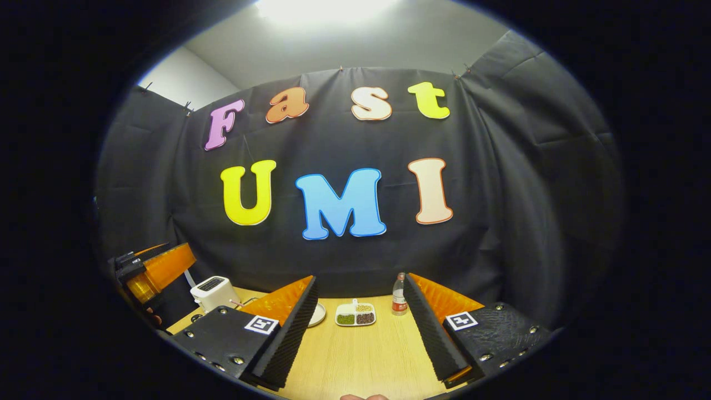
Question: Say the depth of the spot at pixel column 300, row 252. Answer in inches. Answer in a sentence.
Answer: Relative to the camera, the spot at pixel column 300, row 252 sits at a depth of 28.4in.

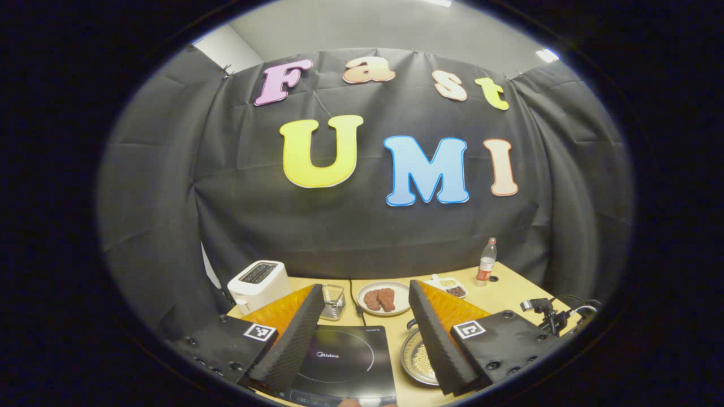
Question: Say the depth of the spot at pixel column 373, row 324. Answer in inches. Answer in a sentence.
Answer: Relative to the camera, the spot at pixel column 373, row 324 sits at a depth of 18.3in.

